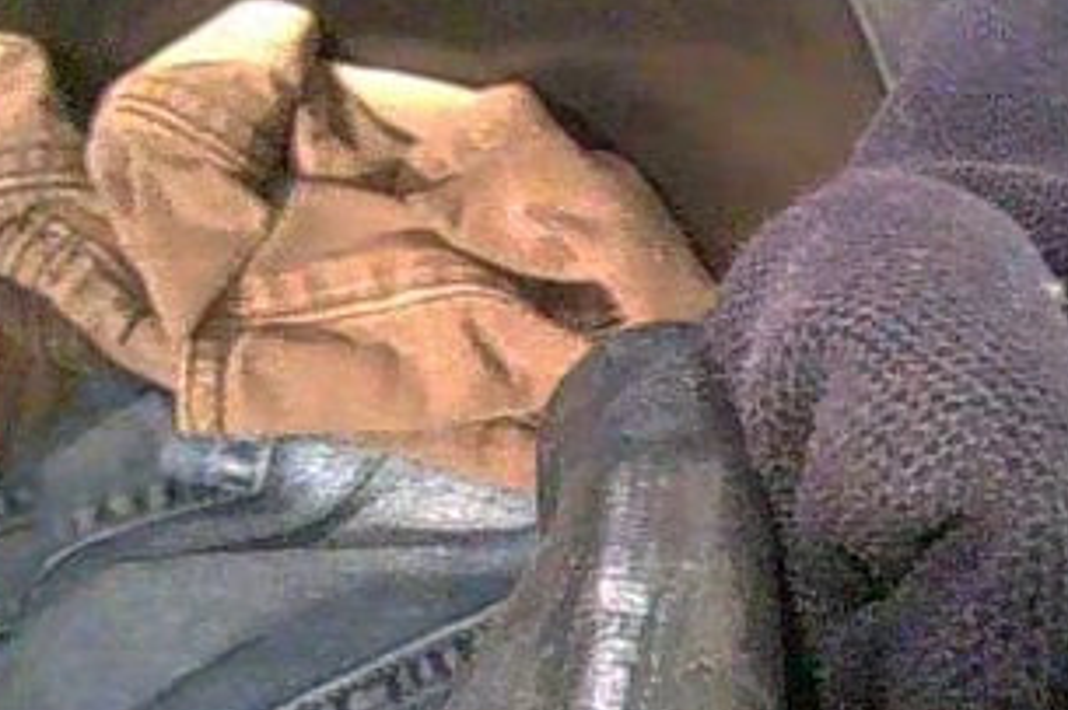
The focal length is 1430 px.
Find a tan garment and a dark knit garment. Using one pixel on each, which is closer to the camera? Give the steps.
Tan garment: at (295, 246), depth ≈ 30.4 cm
Dark knit garment: at (1013, 438), depth ≈ 6.6 cm
Depths: 6.6 < 30.4
Answer: dark knit garment
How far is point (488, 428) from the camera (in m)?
0.293
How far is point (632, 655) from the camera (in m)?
0.061
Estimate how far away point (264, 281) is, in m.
0.302
